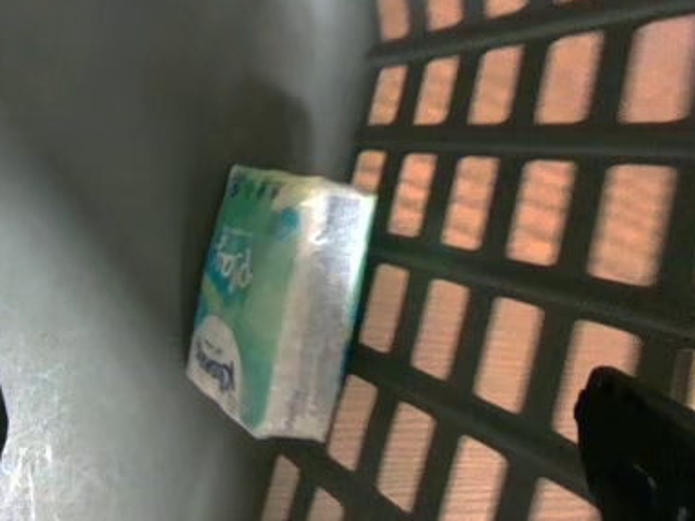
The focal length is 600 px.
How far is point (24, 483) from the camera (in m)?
0.18
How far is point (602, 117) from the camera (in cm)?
14.2
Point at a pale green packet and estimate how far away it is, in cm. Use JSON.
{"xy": [284, 265], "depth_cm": 16.9}
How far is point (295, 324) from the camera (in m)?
0.17
